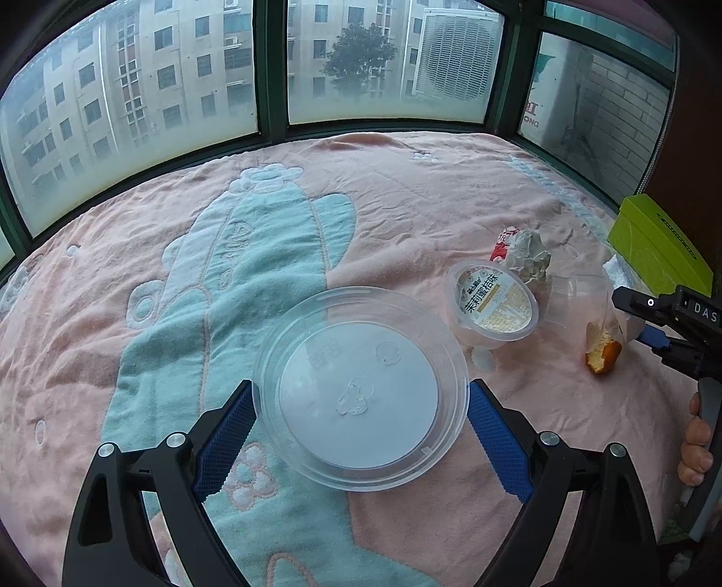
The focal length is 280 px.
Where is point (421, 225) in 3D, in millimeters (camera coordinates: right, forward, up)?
(62, 268, 83)

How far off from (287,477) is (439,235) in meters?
0.237

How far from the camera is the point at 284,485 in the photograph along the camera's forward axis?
0.398 feet

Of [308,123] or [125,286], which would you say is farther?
[308,123]

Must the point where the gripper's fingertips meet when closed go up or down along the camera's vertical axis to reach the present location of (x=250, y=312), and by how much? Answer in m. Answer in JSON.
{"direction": "up", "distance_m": 0.031}

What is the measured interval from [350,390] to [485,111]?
0.831 metres

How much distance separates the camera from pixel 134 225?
0.259 meters

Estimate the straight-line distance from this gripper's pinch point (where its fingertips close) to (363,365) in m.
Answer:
0.007

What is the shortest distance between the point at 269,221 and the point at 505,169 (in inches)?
16.90

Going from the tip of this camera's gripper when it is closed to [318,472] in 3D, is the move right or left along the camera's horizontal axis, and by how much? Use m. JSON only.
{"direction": "left", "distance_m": 0.018}

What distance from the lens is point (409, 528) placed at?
0.357ft

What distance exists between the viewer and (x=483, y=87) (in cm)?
51.8

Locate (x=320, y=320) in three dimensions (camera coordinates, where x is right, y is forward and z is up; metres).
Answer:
(-0.021, 0.144, -0.007)

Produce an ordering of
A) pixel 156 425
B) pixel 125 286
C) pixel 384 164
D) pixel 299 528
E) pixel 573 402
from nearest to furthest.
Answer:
pixel 299 528, pixel 156 425, pixel 573 402, pixel 125 286, pixel 384 164

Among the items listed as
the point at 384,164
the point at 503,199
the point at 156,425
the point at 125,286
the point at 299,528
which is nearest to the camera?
the point at 299,528

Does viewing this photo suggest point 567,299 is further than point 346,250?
No

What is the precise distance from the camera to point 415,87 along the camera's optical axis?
1.552ft

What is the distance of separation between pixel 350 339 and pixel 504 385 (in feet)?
0.361

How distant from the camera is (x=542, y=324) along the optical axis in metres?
0.195

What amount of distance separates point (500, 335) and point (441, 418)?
0.218 ft

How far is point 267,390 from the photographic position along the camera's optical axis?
125 millimetres

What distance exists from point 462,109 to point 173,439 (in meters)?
0.818

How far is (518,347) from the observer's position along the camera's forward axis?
0.595 feet

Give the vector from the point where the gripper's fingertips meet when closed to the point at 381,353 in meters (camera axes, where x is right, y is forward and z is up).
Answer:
(0.011, 0.004, 0.012)

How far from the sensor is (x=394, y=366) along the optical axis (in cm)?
13.1

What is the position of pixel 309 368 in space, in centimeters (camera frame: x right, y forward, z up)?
(-2.5, 13.1, -3.0)
